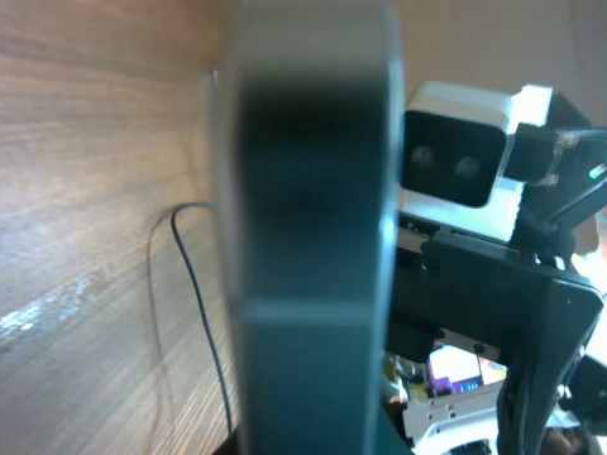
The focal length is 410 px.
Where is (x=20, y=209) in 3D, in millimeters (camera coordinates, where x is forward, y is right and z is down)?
(239, -162, -11)

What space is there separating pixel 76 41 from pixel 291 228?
0.352 meters

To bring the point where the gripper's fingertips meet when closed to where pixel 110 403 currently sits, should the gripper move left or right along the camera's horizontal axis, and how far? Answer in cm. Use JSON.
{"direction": "left", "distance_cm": 12.9}

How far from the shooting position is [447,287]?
17.8 centimetres

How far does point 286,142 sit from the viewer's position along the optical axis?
4.3cm

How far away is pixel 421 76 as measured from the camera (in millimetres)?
867

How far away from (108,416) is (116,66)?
28.0cm

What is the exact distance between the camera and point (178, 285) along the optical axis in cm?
37.6

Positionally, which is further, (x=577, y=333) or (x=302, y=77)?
(x=577, y=333)

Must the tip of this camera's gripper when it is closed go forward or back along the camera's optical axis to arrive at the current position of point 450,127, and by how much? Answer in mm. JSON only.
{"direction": "forward", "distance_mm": 50}

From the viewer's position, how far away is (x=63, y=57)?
0.986ft

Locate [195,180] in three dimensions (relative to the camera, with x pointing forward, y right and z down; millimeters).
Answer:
(454, -118, -52)

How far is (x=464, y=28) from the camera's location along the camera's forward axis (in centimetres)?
82.9

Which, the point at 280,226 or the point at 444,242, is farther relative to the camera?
the point at 444,242

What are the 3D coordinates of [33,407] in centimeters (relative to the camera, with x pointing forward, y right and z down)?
(22.0, -14.3, 9.5)

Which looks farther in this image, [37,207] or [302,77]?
[37,207]

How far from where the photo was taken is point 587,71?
2.718 feet

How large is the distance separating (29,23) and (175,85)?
18.3 cm

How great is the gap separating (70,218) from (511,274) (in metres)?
0.263

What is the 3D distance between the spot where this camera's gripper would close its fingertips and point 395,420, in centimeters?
49.3

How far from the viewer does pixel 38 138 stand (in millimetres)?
263

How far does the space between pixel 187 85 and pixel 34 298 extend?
1.069ft

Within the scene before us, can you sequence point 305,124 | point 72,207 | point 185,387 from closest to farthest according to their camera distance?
point 305,124, point 72,207, point 185,387

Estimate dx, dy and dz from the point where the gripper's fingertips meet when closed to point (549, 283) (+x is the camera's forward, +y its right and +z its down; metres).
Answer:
(0.062, 0.094, -0.012)

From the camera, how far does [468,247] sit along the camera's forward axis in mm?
172

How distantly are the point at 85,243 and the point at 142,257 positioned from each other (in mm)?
58

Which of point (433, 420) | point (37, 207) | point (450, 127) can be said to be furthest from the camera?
point (433, 420)
